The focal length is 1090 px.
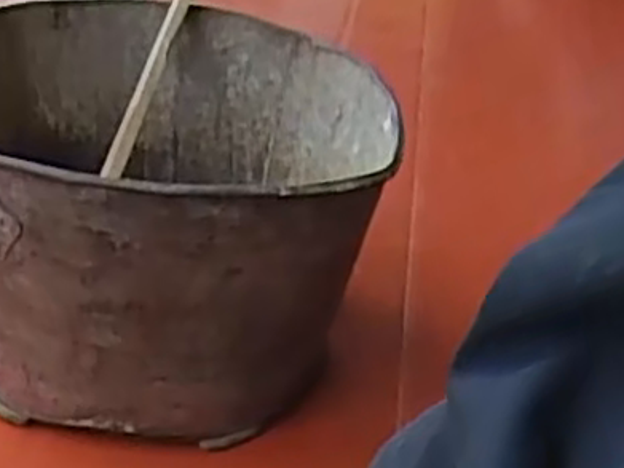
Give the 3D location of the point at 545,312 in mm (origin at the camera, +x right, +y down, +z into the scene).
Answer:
(54, 18, 270)

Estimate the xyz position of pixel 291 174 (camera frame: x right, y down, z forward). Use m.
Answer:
(-0.019, -0.051, 0.939)

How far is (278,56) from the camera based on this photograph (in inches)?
36.71

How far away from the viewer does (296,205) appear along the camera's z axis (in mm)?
675

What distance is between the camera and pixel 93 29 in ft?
3.005

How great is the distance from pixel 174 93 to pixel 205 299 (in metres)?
0.320

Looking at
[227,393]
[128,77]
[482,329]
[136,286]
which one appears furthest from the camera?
[128,77]

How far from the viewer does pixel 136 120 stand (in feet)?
2.985

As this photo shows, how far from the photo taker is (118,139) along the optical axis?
0.898 metres

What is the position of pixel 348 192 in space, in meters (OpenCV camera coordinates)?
(0.022, -0.026, 0.695)

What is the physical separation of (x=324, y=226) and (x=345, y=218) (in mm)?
18

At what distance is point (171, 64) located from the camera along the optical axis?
945mm

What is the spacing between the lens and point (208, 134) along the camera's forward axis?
978 millimetres

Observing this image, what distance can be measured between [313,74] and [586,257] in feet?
2.215

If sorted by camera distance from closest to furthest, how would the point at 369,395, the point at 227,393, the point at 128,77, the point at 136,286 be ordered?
the point at 136,286
the point at 227,393
the point at 369,395
the point at 128,77

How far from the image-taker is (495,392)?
0.888ft

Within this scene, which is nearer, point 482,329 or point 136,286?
point 482,329

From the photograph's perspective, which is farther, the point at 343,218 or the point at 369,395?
the point at 369,395

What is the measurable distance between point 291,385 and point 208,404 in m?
0.072

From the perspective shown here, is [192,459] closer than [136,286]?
No

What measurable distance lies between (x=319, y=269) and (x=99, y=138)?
12.22 inches

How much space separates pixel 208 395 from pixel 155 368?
0.049m

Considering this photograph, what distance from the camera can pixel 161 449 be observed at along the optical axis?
744 millimetres
